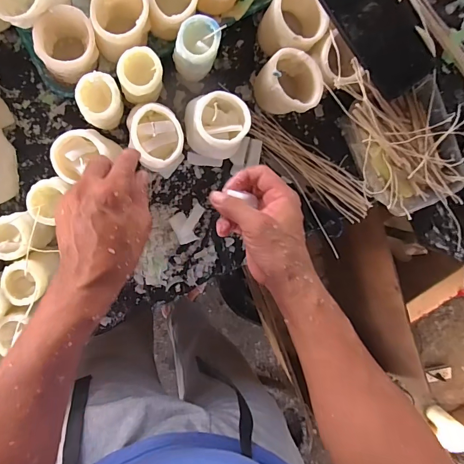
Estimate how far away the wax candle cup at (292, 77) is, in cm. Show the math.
Edges: (252, 84), (324, 84)
True span ~ 9.4 cm
Span in pixels = 324 - 252 = 72 px
Focal length ~ 370 px
Distance = focal length * true span / span in pixels = 370 * 9.4 / 72 = 48.3 cm
